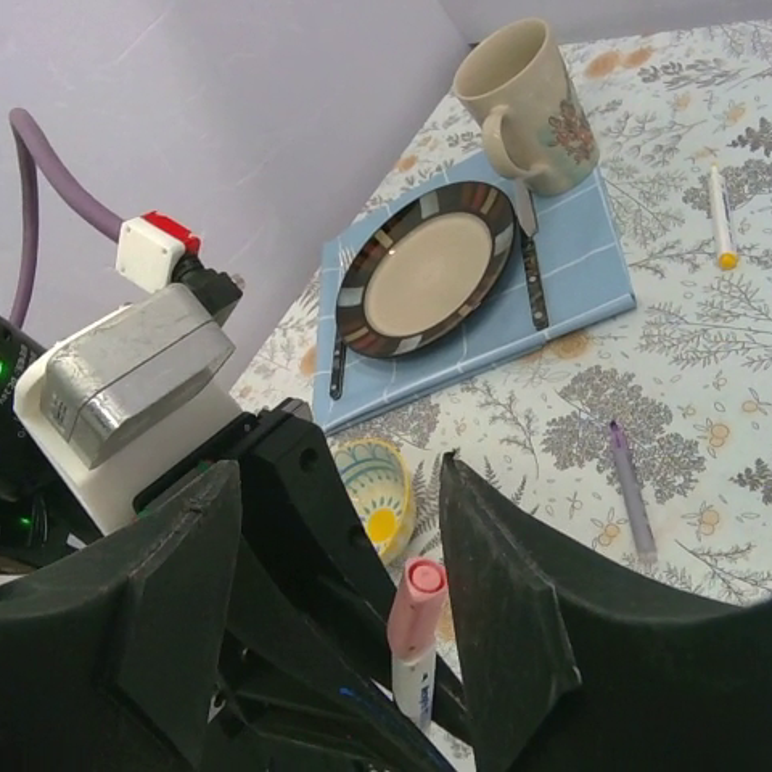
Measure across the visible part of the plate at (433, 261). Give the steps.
True size ≈ 22.1 cm
Edge pixels: (350, 346), (504, 191)
Size in the image = sqrt((504 - 350)^2 + (346 - 191)^2) = 218 px
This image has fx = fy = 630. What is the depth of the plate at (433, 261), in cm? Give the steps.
Depth = focal length * true size / size in the image = 630 * 22.1 / 218 = 63.9 cm
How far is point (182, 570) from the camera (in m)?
0.09
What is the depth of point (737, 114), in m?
0.53
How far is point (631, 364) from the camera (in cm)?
48.1
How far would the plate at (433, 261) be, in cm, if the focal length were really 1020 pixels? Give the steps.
Depth = focal length * true size / size in the image = 1020 * 22.1 / 218 = 103.4 cm
